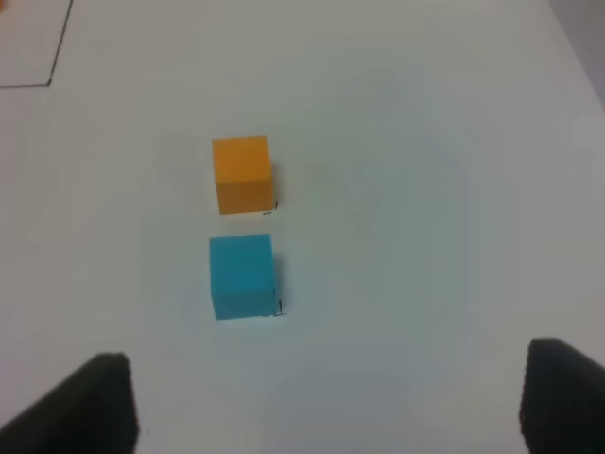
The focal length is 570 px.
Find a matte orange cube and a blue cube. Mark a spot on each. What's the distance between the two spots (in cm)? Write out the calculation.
Matte orange cube: pixel (242, 161), depth ~ 40.3 cm
Blue cube: pixel (242, 270), depth ~ 35.7 cm
Offset in the image plane ~ 7.4 cm
Depth offset = 40.3 - 35.7 = 4.6 cm
Distance = sqrt(offset in the image plane**2 + depth offset**2) = sqrt(7.4**2 + 4.6**2) = 8.7 cm
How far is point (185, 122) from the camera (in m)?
0.48
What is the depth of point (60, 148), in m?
0.46
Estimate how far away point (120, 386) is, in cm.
12.1
